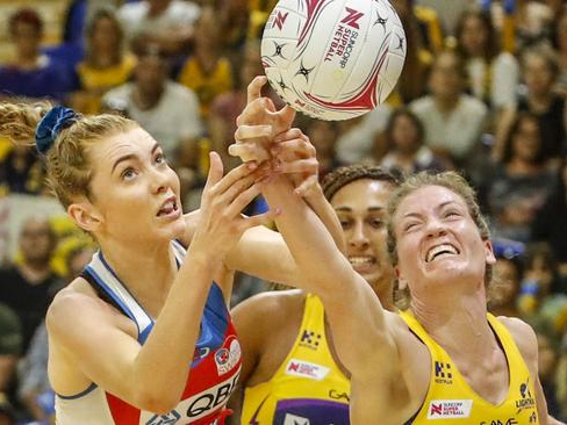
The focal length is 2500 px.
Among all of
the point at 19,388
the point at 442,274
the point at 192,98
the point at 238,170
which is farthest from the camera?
the point at 192,98

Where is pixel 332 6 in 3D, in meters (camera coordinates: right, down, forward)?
(0.12, -0.51, 6.15)

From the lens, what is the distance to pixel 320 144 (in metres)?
16.1

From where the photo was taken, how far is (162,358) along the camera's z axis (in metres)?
6.01

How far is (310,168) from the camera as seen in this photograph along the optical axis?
614 centimetres

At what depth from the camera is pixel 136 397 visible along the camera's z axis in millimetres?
6126

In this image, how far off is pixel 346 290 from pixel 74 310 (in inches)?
30.7

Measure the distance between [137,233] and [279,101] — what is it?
9.48 metres

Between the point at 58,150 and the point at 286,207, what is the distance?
3.62 feet

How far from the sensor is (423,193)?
7390mm

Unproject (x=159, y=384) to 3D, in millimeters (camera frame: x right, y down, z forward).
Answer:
(-299, 417, 6043)

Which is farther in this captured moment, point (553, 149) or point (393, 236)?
point (553, 149)

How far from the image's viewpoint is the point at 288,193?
616cm

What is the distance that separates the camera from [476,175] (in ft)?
52.0

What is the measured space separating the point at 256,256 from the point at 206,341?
642mm

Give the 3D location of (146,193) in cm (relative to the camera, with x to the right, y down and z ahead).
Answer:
(-37, -5, 680)

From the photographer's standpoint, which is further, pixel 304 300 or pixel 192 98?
pixel 192 98

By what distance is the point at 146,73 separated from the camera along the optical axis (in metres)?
17.6

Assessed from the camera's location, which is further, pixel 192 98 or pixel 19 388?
pixel 192 98

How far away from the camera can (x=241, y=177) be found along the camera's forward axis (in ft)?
19.6

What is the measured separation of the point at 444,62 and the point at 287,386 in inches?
352

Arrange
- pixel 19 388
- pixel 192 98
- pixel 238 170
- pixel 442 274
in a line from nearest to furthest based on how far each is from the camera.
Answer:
1. pixel 238 170
2. pixel 442 274
3. pixel 19 388
4. pixel 192 98

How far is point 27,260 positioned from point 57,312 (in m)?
9.45
